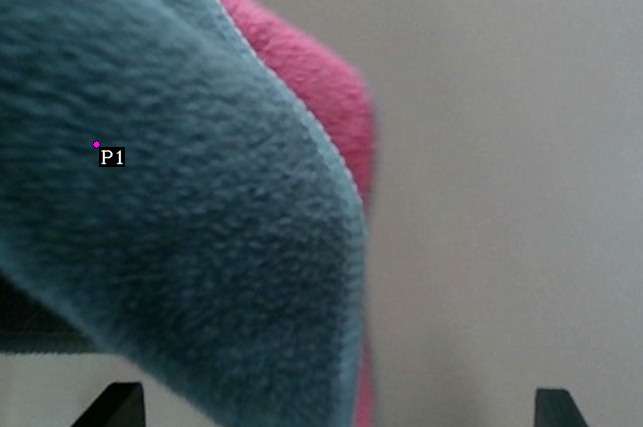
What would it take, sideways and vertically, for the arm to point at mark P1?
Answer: In the plane perpendicular to the gripper's axis, the tool must move to align with mark P1 by 0.046 m to the left and 0.067 m up.
